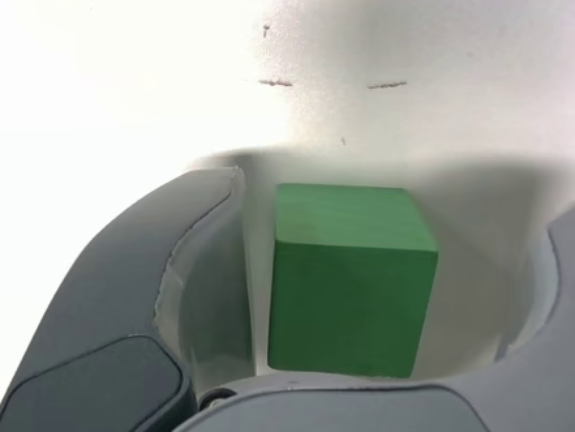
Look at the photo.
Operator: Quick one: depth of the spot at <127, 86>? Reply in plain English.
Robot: The image puts the spot at <127, 86> at a depth of 5.6 in.
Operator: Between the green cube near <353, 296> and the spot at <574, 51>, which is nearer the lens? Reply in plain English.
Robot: Between the spot at <574, 51> and the green cube near <353, 296>, the one that comes first in depth is the green cube near <353, 296>.
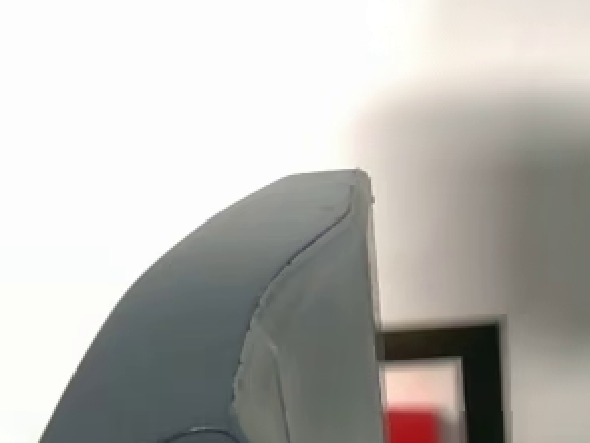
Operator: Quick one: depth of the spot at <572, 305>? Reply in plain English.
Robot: The image puts the spot at <572, 305> at a depth of 10.7 in.
